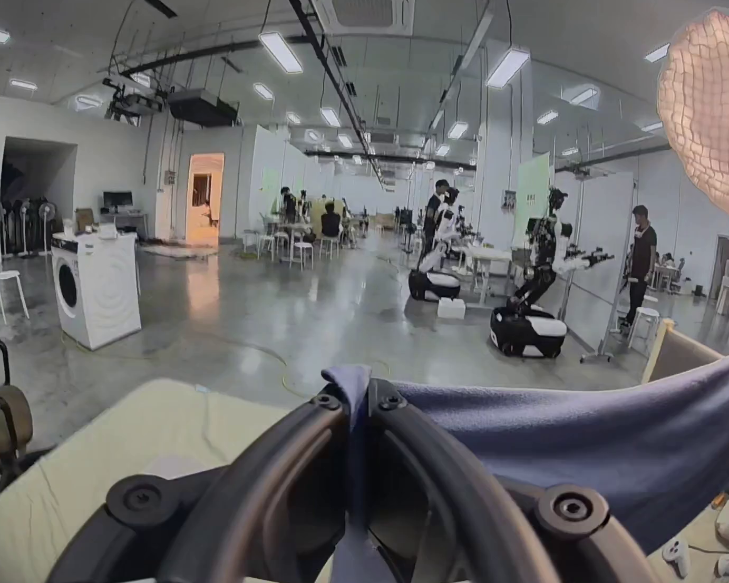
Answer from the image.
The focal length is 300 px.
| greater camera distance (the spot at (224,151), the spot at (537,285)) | The spot at (224,151). |
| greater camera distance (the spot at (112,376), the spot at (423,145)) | The spot at (423,145). |
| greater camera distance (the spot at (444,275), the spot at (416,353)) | The spot at (444,275). |
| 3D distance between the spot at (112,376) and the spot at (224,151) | 6.32 m. |
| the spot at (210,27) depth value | 4.07 m. |
